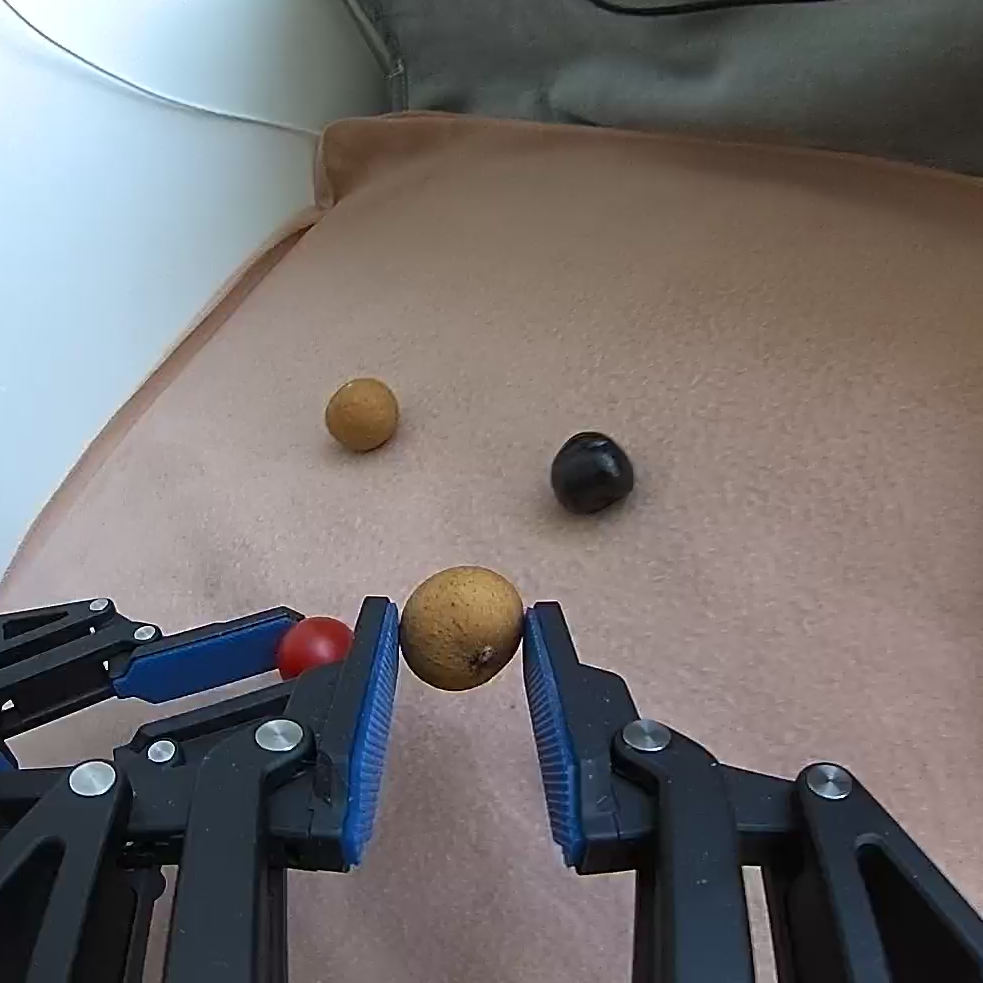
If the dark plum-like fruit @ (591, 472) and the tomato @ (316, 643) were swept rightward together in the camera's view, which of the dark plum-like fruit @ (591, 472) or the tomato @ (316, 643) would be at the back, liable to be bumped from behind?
The tomato.

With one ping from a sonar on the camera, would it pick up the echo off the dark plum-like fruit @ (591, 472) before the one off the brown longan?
No.

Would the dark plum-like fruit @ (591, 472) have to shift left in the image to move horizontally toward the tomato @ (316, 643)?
Yes.

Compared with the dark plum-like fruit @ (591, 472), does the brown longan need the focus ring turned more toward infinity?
No.

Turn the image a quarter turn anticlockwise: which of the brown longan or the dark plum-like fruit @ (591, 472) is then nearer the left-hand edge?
The dark plum-like fruit.

